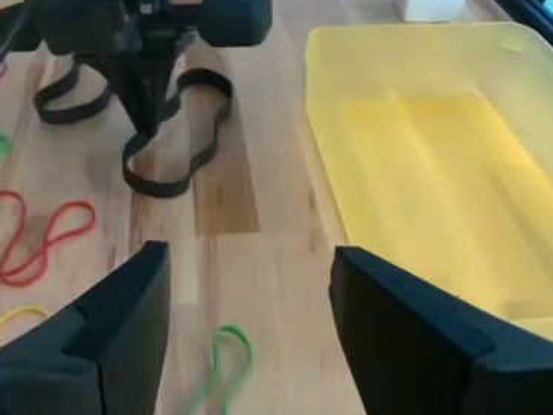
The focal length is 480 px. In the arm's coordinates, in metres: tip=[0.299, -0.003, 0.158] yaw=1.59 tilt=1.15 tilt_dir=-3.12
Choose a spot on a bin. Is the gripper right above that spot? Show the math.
Bin: pixel (454, 175)
Where the gripper would land: below the picture
Offset right in the picture ≈ 0.168 m
Offset up in the picture ≈ 0.192 m
Picture right, in the arm's axes = (cos(yaw), sin(yaw)) = (cos(1.59), sin(1.59)) = (-0.019, 1.000)
Picture up, in the arm's axes = (-sin(yaw), cos(yaw)) = (-1.000, -0.019)
Move = offset right * picture right + offset up * picture up = 0.168 * (-0.019, 1.000) + 0.192 * (-1.000, -0.019) = (-0.195, 0.164) m
New position = tip + move = (0.299, -0.003) + (-0.195, 0.164) = (0.104, 0.161) m
Distance to move = sqrt((-0.195)^2 + 0.164^2) = 0.255 m
Lined up (within 0.02 m)? 0.255 >= 0.02, so no
